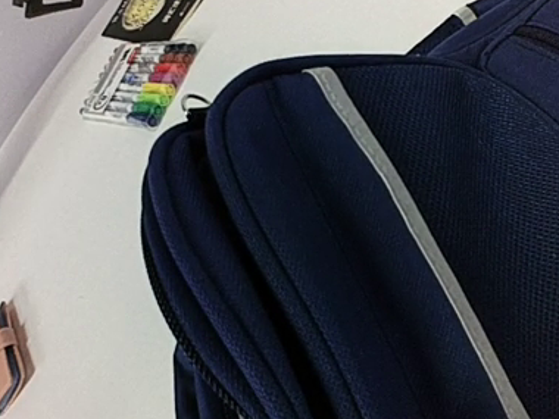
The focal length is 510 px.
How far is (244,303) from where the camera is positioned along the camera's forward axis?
0.100m

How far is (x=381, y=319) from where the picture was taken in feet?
0.374

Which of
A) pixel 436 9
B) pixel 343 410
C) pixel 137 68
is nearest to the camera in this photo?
pixel 343 410

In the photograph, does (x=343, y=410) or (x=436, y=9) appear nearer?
(x=343, y=410)

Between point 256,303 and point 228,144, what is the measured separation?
4.2 cm

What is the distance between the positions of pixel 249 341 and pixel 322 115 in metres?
0.079

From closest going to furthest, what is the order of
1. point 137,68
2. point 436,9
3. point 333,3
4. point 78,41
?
point 436,9
point 333,3
point 137,68
point 78,41

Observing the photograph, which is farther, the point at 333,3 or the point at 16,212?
the point at 16,212

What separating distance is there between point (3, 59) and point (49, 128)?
0.148m

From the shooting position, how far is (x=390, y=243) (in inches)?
5.10

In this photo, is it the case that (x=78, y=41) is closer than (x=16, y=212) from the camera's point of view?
No

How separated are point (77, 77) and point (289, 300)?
623 mm

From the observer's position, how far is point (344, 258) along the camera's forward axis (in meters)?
0.121

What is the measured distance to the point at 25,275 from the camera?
52.1 cm

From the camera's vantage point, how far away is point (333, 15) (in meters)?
0.446

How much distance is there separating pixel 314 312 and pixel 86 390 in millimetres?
389

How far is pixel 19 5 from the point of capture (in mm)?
509

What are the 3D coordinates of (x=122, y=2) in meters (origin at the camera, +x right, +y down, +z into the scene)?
(-0.220, -0.286, 0.643)

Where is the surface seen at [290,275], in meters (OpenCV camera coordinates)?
(0.002, 0.014, 0.106)

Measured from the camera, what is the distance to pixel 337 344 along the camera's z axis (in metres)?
0.099

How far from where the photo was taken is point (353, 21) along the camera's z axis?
0.432 meters

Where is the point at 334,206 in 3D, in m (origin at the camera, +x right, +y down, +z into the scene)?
(0.014, -0.001, 0.132)

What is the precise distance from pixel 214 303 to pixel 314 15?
0.415 metres
